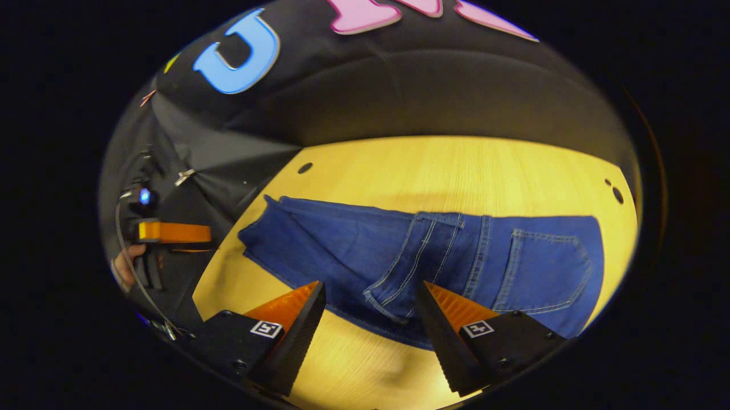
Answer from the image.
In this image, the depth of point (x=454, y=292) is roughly 14.8 centimeters.
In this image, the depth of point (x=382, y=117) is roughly 37.6 centimeters.
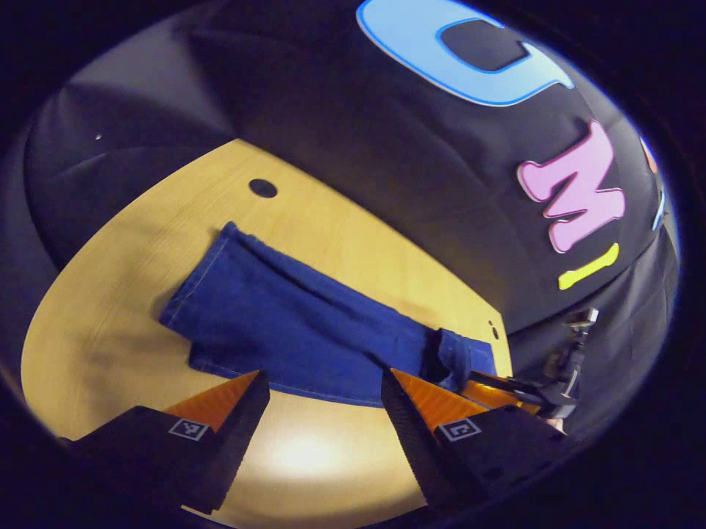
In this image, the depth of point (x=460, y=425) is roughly 6.5 centimeters.
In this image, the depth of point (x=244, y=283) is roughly 24.2 centimeters.
